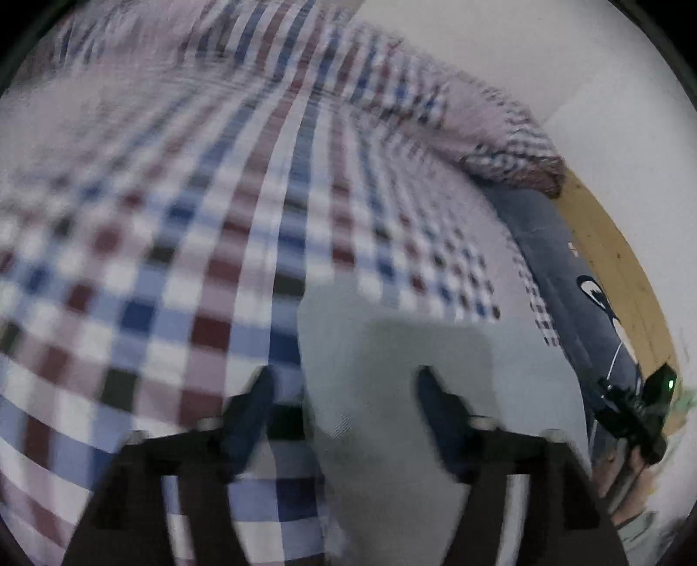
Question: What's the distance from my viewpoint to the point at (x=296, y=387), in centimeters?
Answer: 16.8 cm.

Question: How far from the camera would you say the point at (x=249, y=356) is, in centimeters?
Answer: 16.2 cm.

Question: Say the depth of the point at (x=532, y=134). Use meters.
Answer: 0.637 m.

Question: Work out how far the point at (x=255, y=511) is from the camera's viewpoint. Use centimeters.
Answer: 11.2 cm.

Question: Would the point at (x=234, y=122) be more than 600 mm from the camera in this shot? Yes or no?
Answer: No.

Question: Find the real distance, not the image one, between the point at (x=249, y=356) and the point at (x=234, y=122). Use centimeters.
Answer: 32.3 cm.

